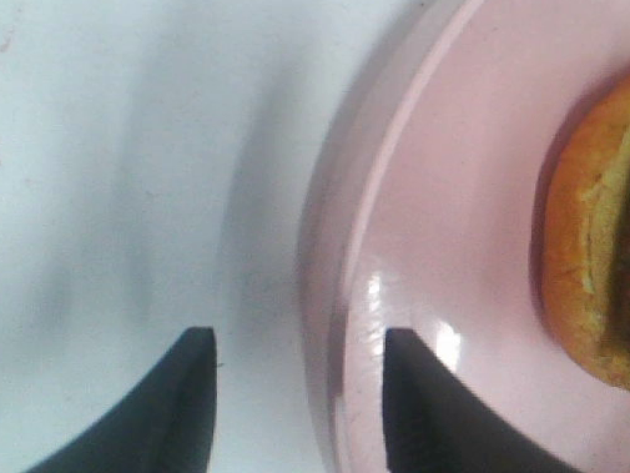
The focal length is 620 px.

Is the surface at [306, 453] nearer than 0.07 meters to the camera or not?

Nope

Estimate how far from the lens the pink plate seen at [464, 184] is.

Estimated at 0.177 meters.

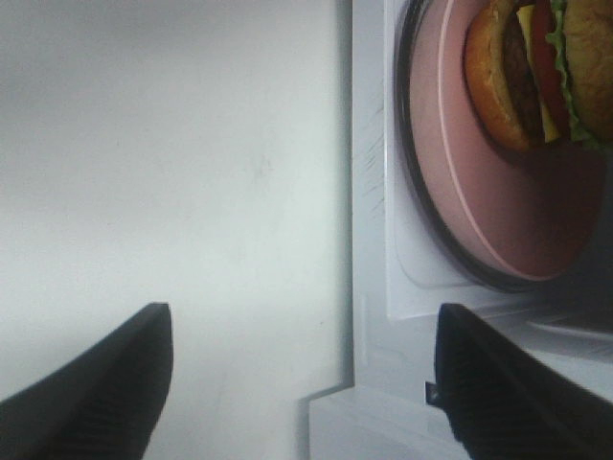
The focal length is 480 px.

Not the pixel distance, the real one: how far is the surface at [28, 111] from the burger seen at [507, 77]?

~0.256 meters

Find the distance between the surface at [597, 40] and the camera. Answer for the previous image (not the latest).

I'd estimate 0.187 meters.

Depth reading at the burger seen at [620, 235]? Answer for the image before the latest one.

0.167 meters from the camera.

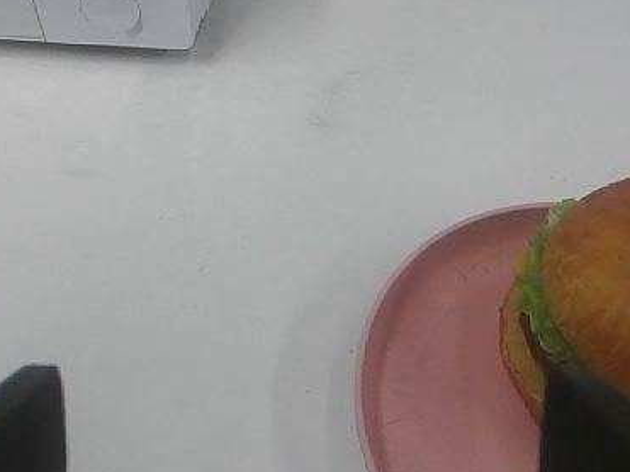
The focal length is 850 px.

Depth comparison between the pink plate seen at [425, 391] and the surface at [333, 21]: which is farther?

The farther one is the surface at [333, 21].

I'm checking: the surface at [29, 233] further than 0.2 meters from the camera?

Yep

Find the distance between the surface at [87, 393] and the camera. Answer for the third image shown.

Around 0.387 meters.

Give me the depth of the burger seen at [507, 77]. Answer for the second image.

Its depth is about 0.288 meters.

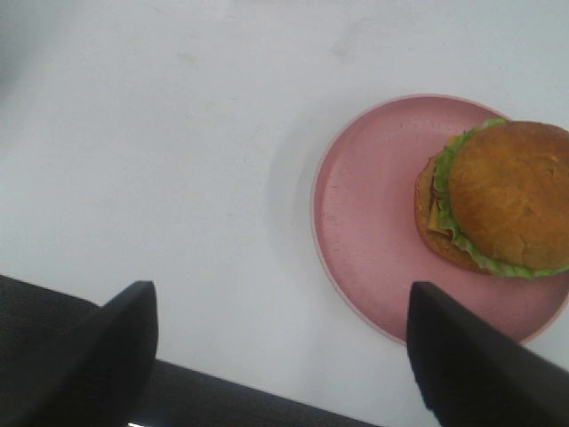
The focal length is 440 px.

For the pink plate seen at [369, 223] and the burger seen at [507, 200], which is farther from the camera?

The pink plate.

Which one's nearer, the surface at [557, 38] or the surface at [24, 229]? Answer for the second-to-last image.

The surface at [24, 229] is closest.

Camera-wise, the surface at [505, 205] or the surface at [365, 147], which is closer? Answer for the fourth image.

Should be the surface at [505, 205].

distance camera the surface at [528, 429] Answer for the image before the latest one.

The depth is 0.371 meters.

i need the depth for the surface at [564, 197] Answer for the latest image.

Estimated at 0.261 meters.

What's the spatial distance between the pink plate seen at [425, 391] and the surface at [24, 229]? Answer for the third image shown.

0.224 meters or so.

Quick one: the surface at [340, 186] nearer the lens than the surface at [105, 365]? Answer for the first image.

Nope

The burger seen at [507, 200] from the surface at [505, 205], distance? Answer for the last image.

~0.003 meters

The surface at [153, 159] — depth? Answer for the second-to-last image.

Somewhere near 0.480 meters.

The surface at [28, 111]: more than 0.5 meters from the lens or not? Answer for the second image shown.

Nope

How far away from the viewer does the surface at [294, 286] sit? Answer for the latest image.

Roughly 0.336 meters from the viewpoint.

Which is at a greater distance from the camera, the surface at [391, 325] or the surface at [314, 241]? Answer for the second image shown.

Looks like the surface at [314, 241].

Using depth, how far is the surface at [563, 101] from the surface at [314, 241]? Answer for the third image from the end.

Roughly 0.163 meters in a straight line.

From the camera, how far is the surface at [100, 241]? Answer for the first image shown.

It's roughly 0.132 meters from the lens.

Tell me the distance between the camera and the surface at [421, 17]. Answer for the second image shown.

Around 0.273 meters.

